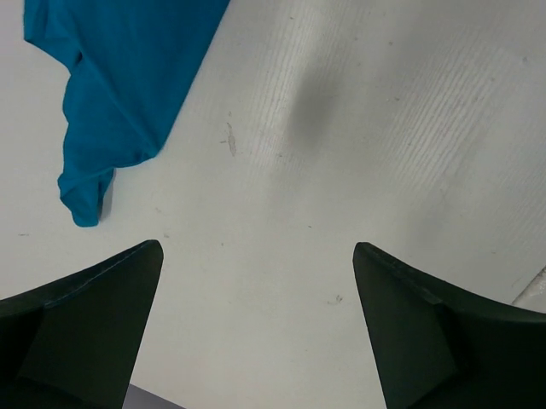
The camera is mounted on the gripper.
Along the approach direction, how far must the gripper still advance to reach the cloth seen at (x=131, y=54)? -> 189 millimetres
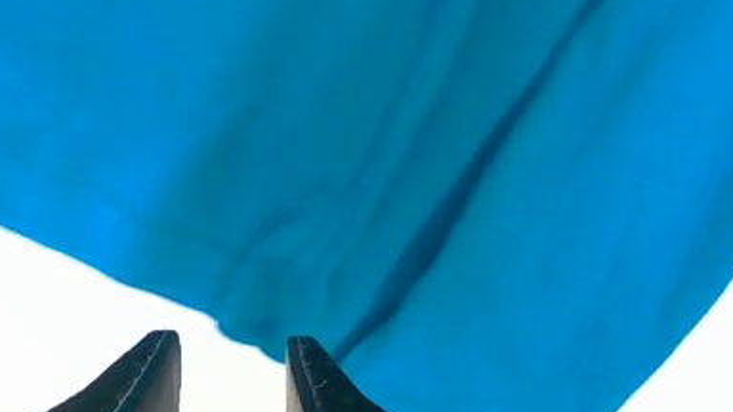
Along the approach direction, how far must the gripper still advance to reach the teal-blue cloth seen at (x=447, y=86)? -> 73 millimetres
